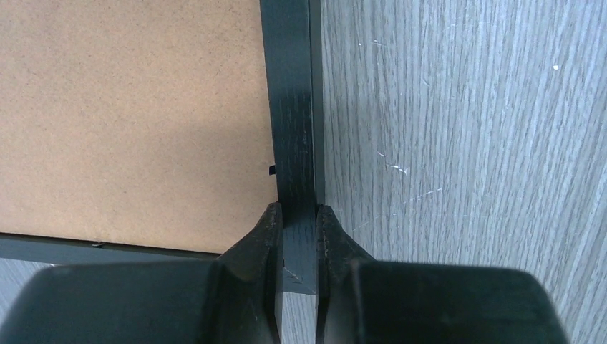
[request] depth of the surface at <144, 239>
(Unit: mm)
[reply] I'd estimate 181 mm.
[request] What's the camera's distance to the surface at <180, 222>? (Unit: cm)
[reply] 17.2 cm or so.
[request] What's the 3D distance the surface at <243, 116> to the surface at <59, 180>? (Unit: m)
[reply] It comes to 0.120 m.
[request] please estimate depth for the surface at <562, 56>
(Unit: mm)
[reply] 118 mm from the camera.
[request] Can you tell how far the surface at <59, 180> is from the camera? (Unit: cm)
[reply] Somewhere near 17.2 cm.
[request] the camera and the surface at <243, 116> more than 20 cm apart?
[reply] No.
